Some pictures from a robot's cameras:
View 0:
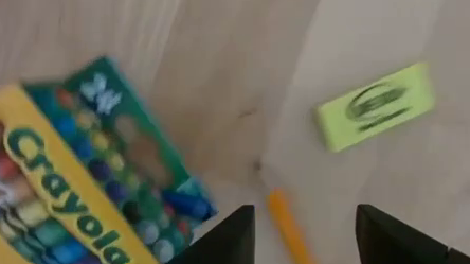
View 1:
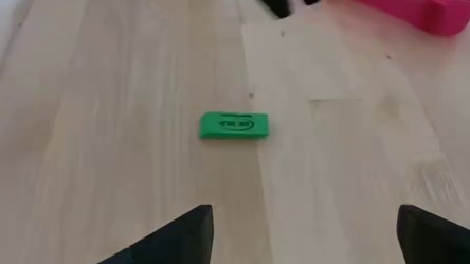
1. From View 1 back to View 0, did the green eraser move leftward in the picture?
no
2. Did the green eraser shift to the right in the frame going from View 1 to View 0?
yes
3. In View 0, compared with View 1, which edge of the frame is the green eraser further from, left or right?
left
